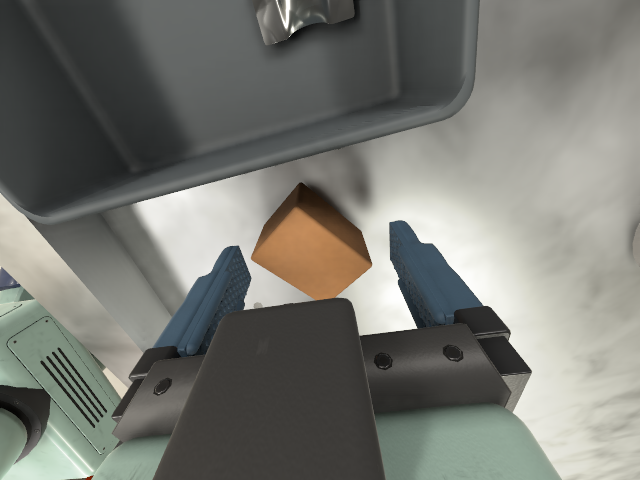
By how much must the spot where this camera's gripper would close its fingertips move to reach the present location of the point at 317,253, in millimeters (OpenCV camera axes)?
(1, 0, -18)

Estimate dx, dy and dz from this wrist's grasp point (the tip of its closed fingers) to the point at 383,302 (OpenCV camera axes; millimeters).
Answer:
(61, 50, 65)

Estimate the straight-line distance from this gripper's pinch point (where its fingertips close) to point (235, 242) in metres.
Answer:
0.07

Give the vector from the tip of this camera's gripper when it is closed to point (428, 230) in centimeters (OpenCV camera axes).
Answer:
(8.6, -1.5, 2.7)

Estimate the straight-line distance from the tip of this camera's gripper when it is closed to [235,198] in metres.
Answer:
0.07

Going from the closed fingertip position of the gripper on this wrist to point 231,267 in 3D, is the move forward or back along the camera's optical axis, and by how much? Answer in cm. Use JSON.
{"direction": "back", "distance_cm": 2.1}

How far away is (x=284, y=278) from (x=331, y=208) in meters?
0.06

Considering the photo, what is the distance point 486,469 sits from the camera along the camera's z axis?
4.2 centimetres

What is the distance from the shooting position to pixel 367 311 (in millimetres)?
228

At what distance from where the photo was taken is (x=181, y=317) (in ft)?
0.34

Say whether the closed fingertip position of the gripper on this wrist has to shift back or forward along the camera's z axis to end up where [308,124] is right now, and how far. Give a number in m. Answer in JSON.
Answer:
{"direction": "back", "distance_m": 0.019}

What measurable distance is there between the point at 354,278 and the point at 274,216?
6.6cm

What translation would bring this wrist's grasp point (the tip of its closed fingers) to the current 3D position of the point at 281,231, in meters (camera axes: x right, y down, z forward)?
(-0.019, -0.012, -0.026)

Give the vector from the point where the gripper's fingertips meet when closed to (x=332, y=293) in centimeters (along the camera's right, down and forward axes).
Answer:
(1.1, 2.7, -0.2)

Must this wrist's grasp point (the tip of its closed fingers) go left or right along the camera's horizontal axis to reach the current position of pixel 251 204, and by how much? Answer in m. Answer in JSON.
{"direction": "left", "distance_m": 0.046}

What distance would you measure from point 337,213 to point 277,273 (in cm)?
5.9

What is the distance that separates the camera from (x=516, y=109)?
144 mm

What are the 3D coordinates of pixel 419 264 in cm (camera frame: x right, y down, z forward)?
(4.5, 1.1, 10.9)

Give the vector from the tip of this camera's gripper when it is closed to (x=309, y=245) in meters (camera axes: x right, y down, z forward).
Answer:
(-0.003, -0.005, -0.021)

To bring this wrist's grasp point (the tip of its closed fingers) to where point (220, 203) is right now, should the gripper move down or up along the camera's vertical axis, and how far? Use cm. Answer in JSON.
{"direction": "up", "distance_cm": 3.4}
